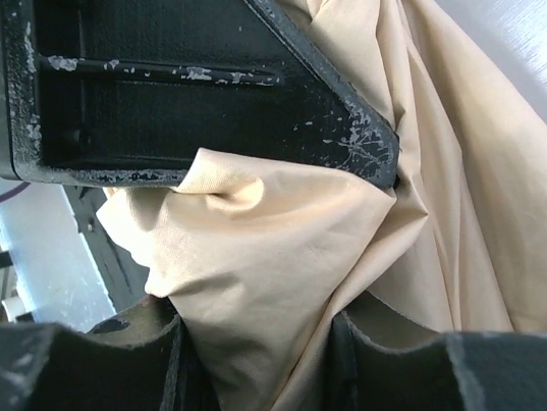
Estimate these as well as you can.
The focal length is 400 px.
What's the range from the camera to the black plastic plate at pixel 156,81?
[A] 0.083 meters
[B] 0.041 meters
A
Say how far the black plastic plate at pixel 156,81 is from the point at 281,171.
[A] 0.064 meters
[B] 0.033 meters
B
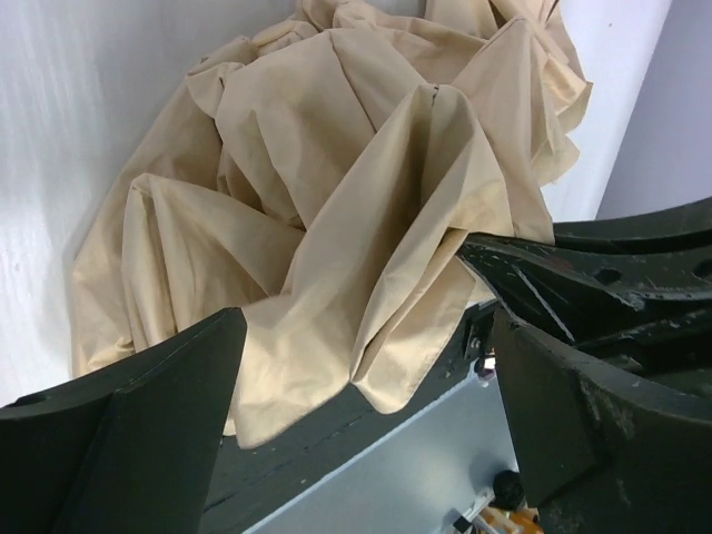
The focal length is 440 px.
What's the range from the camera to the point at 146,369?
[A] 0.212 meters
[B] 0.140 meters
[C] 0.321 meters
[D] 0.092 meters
D
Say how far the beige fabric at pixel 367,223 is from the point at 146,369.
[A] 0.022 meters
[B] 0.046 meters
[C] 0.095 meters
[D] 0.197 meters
C
